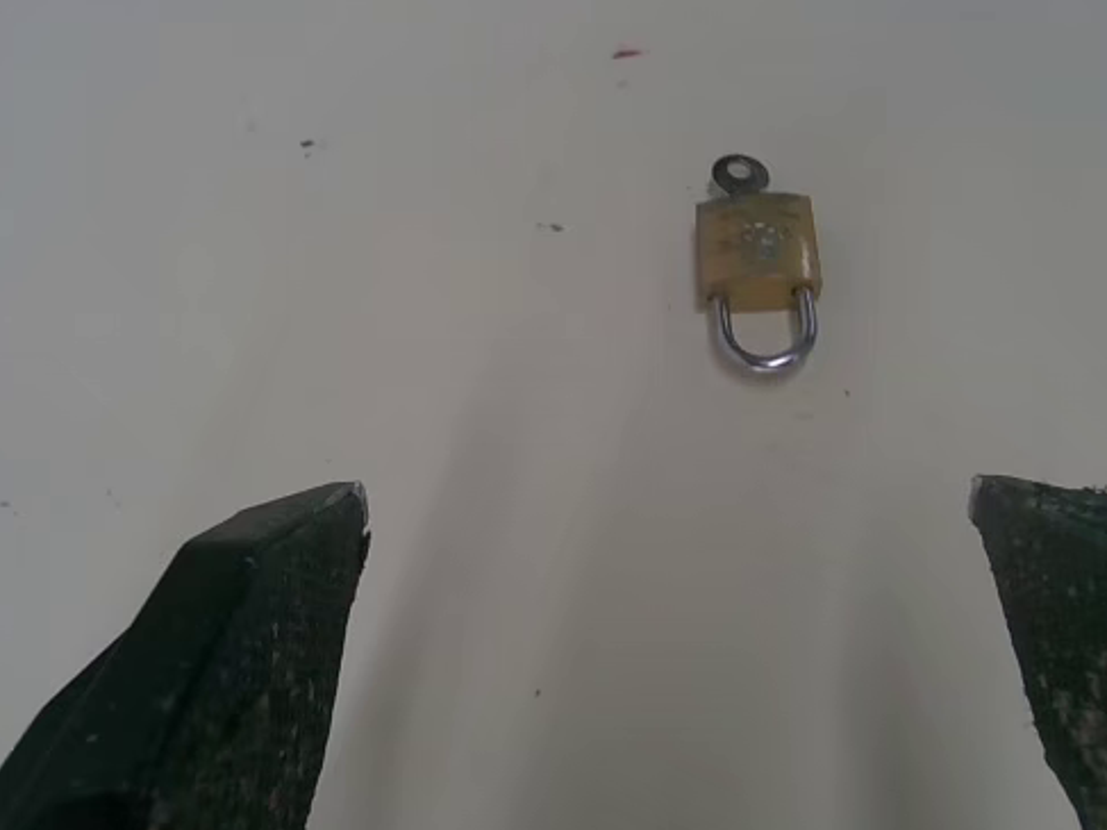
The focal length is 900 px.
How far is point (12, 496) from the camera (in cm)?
17.2
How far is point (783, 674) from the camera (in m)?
0.139
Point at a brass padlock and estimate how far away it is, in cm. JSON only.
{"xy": [755, 230], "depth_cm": 17.5}
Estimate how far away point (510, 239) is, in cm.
19.3
